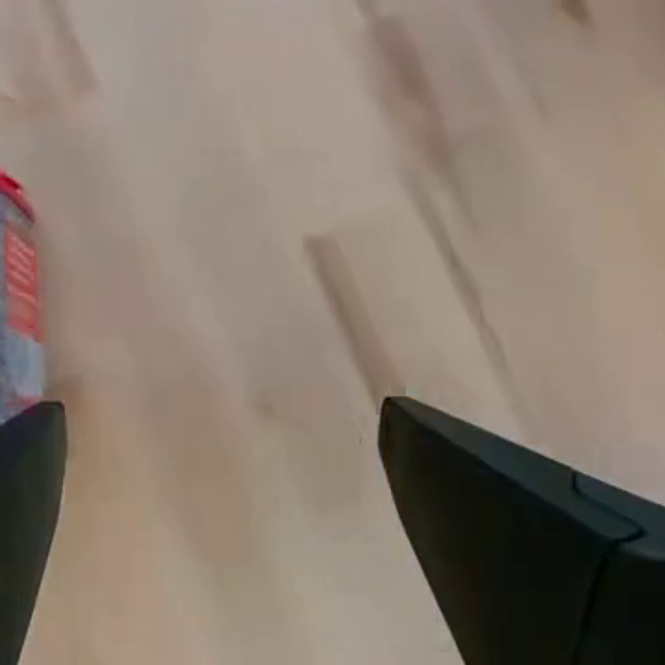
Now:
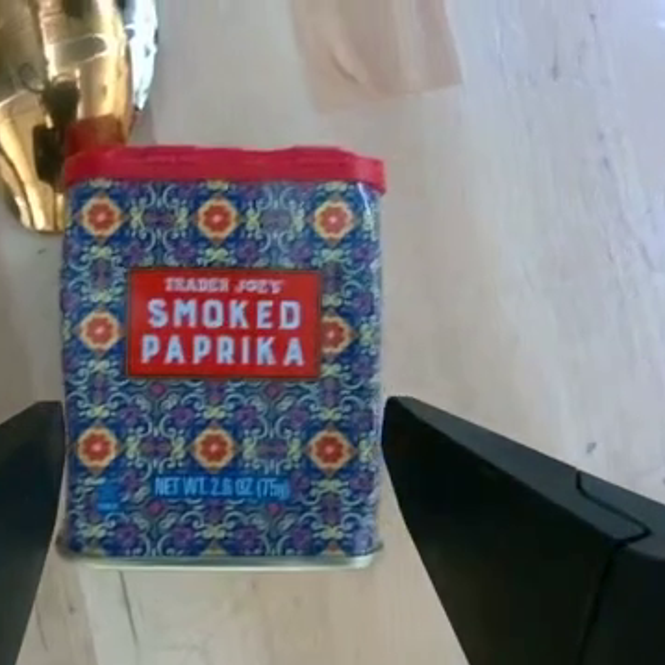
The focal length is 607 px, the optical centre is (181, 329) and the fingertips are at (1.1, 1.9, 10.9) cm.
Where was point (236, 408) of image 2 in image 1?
out of view
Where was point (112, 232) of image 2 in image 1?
out of view
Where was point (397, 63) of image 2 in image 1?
[46, 82]
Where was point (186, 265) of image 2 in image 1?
out of view
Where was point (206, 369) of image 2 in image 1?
out of view
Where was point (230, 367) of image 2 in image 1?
out of view
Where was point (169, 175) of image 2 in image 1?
out of view
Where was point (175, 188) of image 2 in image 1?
out of view
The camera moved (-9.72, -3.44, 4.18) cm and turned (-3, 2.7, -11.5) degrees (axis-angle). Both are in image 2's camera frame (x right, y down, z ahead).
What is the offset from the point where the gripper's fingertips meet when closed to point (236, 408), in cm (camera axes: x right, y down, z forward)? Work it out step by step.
In image 1: out of view, so can't triangulate
Estimated depth ≈ 11.2 cm
Right of the camera = (x − centre x) × depth ÷ focal length = (236 − 181) × 11.2 ÷ 607 = 1.0 cm
Down from the camera = (y − centre y) × depth ÷ focal length = (408 − 329) × 11.2 ÷ 607 = 1.5 cm
Offset = (right, down, depth) − fingertips = (1.0, 1.5, 11.2) − (1.1, 1.9, 10.9) = (-0.1, -0.4, 0.3) cm
Between the fingers? yes
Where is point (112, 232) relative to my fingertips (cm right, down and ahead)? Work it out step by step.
In image 1: out of view, so can't triangulate
Estimated depth ≈ 11.2 cm
Right of the camera = (x − centre x) × depth ÷ focal length = (112 − 181) × 11.2 ÷ 607 = -1.3 cm
Down from the camera = (y − centre y) × depth ÷ focal length = (232 − 329) × 11.2 ÷ 607 = -1.8 cm
Offset = (right, down, depth) − fingertips = (-1.3, -1.8, 11.2) − (1.1, 1.9, 10.9) = (-2.4, -3.7, 0.3) cm
Between the fingers? no
